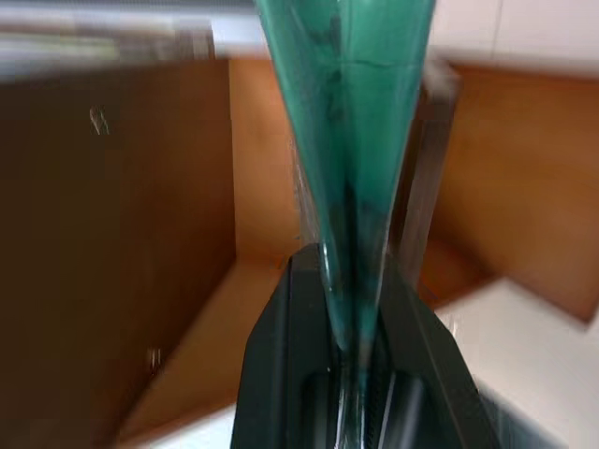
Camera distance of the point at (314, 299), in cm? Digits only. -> 6.8
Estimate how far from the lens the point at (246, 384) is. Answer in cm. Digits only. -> 5.9
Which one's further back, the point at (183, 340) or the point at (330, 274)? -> point at (183, 340)
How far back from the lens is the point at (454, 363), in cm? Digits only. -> 6.3
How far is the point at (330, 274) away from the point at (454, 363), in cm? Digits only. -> 2.6
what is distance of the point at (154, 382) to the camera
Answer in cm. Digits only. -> 21.8
